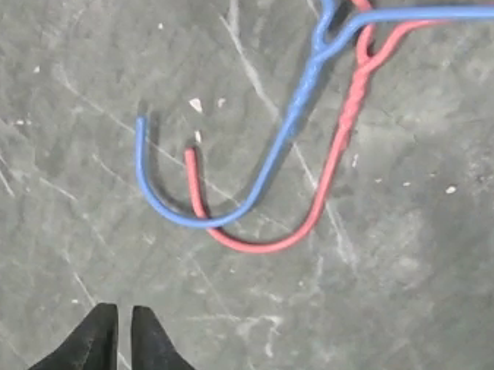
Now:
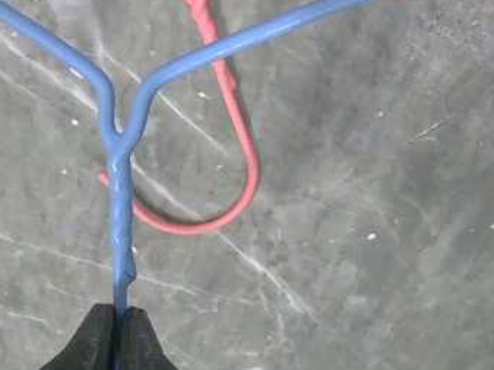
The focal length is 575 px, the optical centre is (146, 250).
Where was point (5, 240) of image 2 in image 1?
[69, 91]
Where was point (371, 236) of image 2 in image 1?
[451, 188]
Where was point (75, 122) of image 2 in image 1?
out of view
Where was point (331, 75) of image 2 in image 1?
out of view
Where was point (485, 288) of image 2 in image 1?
out of view
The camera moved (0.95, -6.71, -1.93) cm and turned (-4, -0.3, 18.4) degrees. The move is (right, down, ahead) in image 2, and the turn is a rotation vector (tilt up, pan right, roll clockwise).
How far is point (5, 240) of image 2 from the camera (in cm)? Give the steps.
Same point in image 1: (69, 91)
Lens distortion: small
Corrected for the turn = (69, 91) rotated by (4, 0.3, -18.4) degrees = (17, 81)
Shift in y = 81 - 240 = -159 px
Pixels from centre = 81 - 250 = -169 px
Depth = (focal length · move down - pixels from centre · move ahead) / shift = (575 · (-6.71) - (-169) · (-1.93)) / (-159) = (-3858.25 - 326.17) / (-159) = -4184.42 / (-159) = 26.3 cm
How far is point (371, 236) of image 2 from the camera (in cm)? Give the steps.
Same point in image 1: (451, 188)
Lens distortion: small
Corrected for the turn = (451, 188) rotated by (4, 0.3, -18.4) degrees = (417, 52)
Shift in y = 52 - 236 = -184 px
Pixels from centre = 52 - 250 = -198 px
Depth = (focal length · move down - pixels from centre · move ahead) / shift = (575 · (-6.71) - (-198) · (-1.93)) / (-184) = (-3858.25 - 382.14) / (-184) = -4240.39 / (-184) = 23.0 cm
